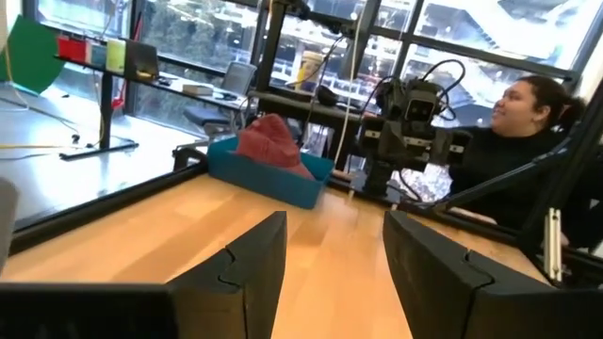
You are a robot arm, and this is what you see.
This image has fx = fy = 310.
Input: Camera distance of the spot at pixel (314, 298)?
Output: ~37 centimetres
Input: What's the distance to the spot at pixel (63, 51) from the camera position?
Output: ~225 centimetres
Input: How do the spot at pixel (213, 80) and the spot at pixel (0, 125) compare, which is closer to the camera?
Output: the spot at pixel (0, 125)
Input: Which one's further back, the spot at pixel (60, 126) or the spot at pixel (283, 151)?
Output: the spot at pixel (60, 126)
